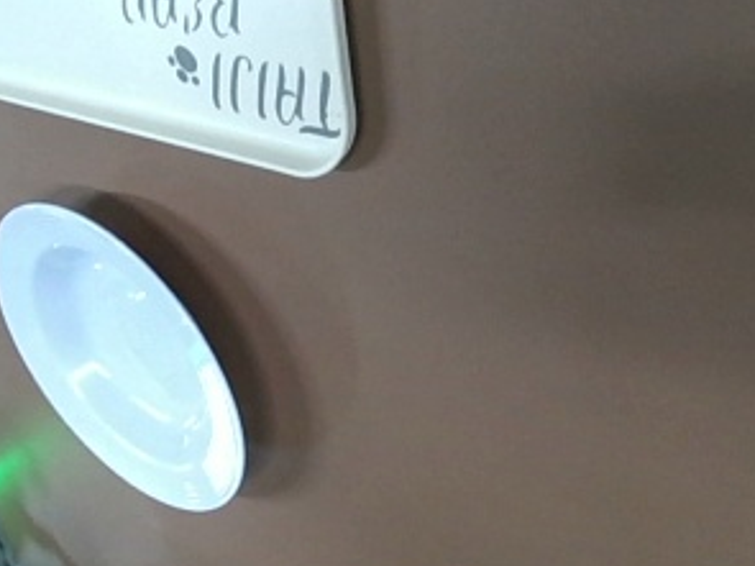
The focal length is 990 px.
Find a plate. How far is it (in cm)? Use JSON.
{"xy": [108, 339], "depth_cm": 64.9}
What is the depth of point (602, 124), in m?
0.351
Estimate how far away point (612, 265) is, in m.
0.379
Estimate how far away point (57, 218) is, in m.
0.561
